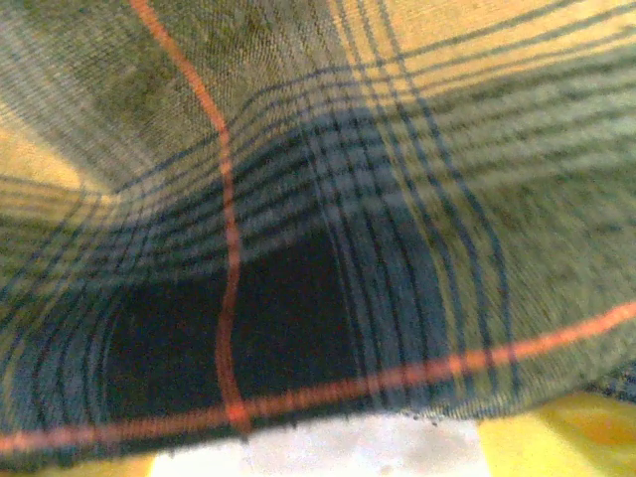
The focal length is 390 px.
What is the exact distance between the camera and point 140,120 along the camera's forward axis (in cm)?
7.6

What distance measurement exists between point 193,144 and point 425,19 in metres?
0.050

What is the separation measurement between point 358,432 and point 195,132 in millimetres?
85

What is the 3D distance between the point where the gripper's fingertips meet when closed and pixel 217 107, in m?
0.067

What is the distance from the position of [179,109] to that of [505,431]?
9.3cm

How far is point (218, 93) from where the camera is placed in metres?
0.075

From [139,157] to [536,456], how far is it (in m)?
0.094

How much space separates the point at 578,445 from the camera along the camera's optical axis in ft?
0.198

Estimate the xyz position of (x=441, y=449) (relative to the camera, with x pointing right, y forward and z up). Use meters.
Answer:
(0.034, 0.107, -0.057)

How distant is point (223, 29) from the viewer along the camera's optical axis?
0.232 feet

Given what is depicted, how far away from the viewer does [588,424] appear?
7.1 centimetres

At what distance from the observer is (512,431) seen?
3.05 inches

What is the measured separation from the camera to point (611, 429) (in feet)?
0.230

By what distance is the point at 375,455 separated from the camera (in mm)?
108

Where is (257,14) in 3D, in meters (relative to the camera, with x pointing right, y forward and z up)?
(-0.011, 0.070, 0.041)

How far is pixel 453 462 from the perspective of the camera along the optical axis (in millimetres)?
109

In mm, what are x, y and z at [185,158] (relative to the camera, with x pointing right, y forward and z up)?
(-27, 78, 17)

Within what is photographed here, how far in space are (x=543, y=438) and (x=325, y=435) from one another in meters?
0.056
